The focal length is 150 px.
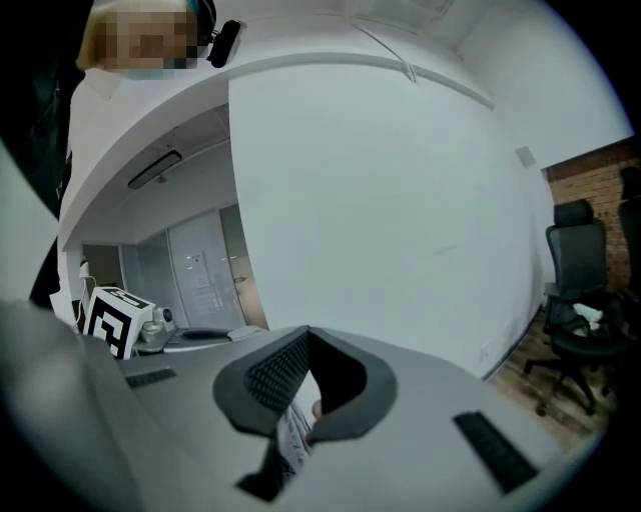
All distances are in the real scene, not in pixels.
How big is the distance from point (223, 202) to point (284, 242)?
8.272 ft

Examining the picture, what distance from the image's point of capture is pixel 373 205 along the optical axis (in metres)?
0.456

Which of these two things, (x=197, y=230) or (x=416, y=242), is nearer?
(x=416, y=242)

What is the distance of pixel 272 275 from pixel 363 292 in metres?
0.284

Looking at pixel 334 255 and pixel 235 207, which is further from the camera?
pixel 235 207

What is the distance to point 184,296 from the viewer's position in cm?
233.3

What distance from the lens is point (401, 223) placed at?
459 mm

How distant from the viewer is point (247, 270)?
2.392 metres

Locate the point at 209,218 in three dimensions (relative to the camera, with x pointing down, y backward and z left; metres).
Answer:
(-0.681, -2.336, 1.809)

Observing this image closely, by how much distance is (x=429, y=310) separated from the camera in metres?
0.463

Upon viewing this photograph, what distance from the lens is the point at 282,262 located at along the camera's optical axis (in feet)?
1.471

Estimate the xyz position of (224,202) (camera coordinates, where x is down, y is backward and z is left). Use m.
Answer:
(-0.939, -2.313, 1.504)

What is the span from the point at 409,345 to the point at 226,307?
2.712m

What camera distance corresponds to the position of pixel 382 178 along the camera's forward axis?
1.502ft

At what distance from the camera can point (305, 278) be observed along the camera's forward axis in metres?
0.451

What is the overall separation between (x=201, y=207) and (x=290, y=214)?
108.60 inches

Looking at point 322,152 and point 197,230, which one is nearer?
point 322,152
